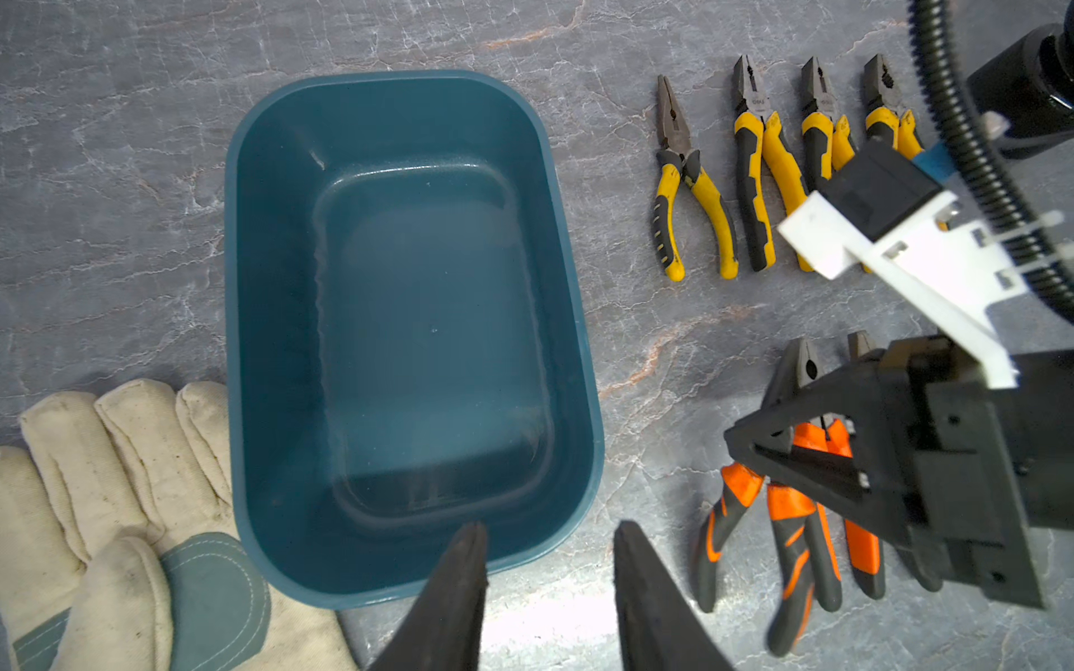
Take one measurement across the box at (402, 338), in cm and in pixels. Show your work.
Physical size ≈ 16.6 cm
Edges: (227, 348), (585, 328)
Apparent size = sqrt((585 - 227)^2 + (348 - 328)^2) = 359 px
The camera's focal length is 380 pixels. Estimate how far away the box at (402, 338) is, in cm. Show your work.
Depth = focal length * physical size / apparent size = 380 * 16.6 / 359 = 17.6 cm
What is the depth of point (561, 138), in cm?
28.8
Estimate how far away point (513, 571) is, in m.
0.23
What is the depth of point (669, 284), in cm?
27.7
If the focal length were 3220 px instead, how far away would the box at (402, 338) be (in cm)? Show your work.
Depth = focal length * physical size / apparent size = 3220 * 16.6 / 359 = 148.9 cm
